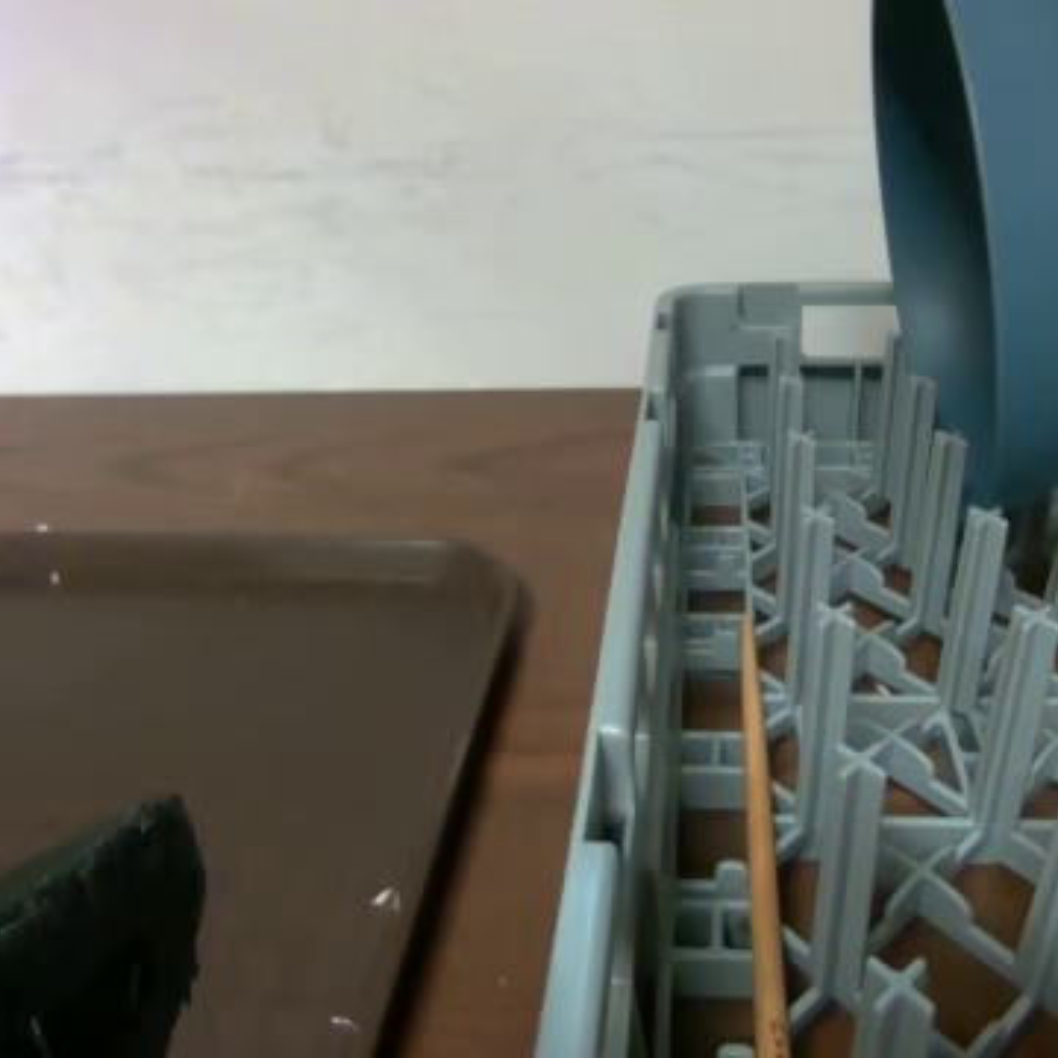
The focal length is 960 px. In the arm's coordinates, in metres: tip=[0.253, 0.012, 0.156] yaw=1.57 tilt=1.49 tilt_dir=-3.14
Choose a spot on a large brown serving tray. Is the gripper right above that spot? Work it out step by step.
Large brown serving tray: pixel (54, 674)
Where the gripper would land: below the image
Error right in the image ≈ -0.250 m
Error up in the image ≈ 0.237 m
Image right, in the arm's axes = (cos(yaw), sin(yaw)) = (cos(1.57), sin(1.57)) = (0.001, 1.000)
Image up, in the arm's axes = (-sin(yaw), cos(yaw)) = (-1.000, 0.001)
Move = error right × image right + error up × image up = -0.250 × (0.001, 1.000) + 0.237 × (-1.000, 0.001) = (-0.237, -0.250) m
Target = tip + move = (0.253, 0.012) + (-0.237, -0.250) = (0.016, -0.238) m
Length of the move = √((-0.237)² + (-0.250)²) = 0.344 m
Lined up (within 0.02 m)? 0.344 ≥ 0.02, so no
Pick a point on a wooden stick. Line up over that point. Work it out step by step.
Wooden stick: pixel (765, 912)
Where the gripper would land: below the image
Error right in the image ≈ 0.023 m
Error up in the image ≈ 0.106 m
Image right, in the arm's axes = (cos(yaw), sin(yaw)) = (cos(1.57), sin(1.57)) = (0.001, 1.000)
Image up, in the arm's axes = (-sin(yaw), cos(yaw)) = (-1.000, 0.001)
Move = error right × image right + error up × image up = 0.023 × (0.001, 1.000) + 0.106 × (-1.000, 0.001) = (-0.106, 0.023) m
Target = tip + move = (0.253, 0.012) + (-0.106, 0.023) = (0.147, 0.035) m
Length of the move = √((-0.106)² + 0.023²) = 0.108 m
Lined up to begin with (within 0.02 m)? 0.108 ≥ 0.02, so no
